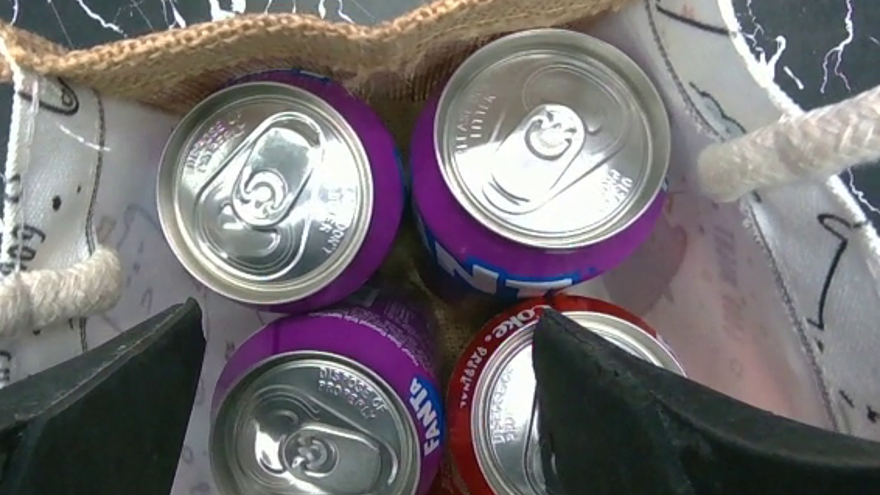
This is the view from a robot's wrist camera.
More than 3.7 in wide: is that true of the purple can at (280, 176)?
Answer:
no
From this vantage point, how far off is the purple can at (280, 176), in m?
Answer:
Maybe 0.147 m.
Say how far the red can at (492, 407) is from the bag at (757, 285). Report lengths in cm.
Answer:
Just about 6.6 cm.
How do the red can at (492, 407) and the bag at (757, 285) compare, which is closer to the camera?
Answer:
Should be the bag.
